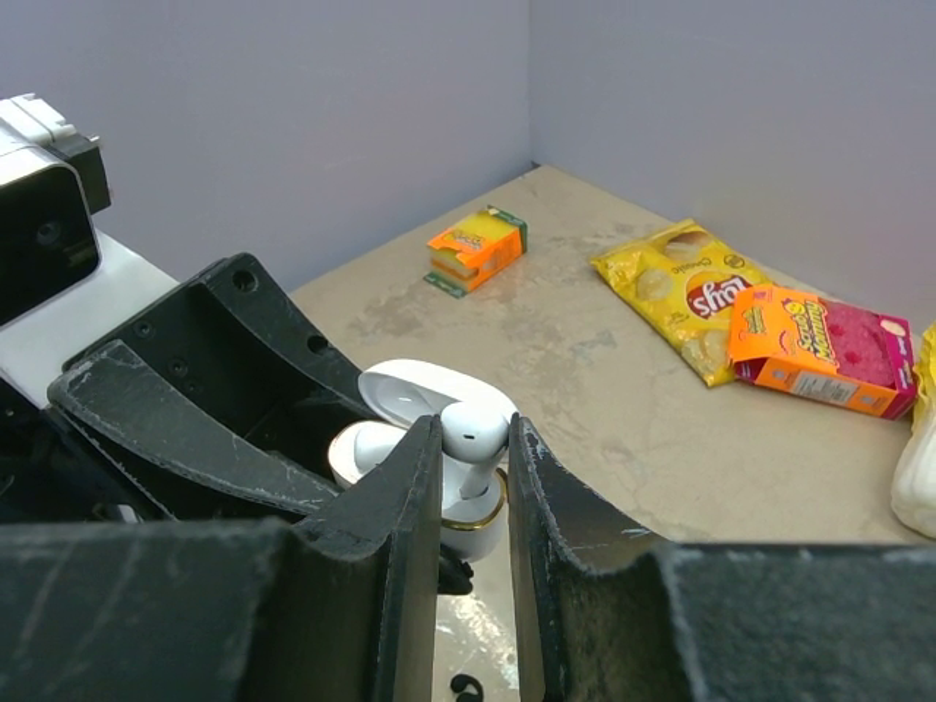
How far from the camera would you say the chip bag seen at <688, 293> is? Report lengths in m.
0.658 meters.
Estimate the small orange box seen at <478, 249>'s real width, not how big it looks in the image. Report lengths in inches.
3.4 inches.
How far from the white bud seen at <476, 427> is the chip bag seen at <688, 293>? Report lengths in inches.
22.5 inches.
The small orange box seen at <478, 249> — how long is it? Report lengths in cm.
12.9 centimeters.
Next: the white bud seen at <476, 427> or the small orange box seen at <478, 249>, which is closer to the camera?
The white bud.
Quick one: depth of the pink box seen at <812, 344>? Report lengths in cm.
55.4 centimeters.
